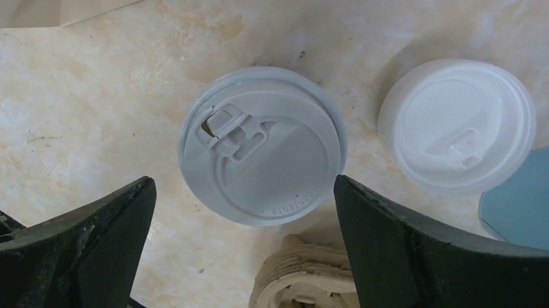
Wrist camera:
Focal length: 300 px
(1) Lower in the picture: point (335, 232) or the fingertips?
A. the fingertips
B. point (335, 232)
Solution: B
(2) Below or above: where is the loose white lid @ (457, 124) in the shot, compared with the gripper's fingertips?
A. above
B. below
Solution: A
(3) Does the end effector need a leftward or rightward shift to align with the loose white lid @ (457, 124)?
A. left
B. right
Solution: B
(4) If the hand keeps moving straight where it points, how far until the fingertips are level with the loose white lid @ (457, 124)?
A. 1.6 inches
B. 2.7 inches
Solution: B
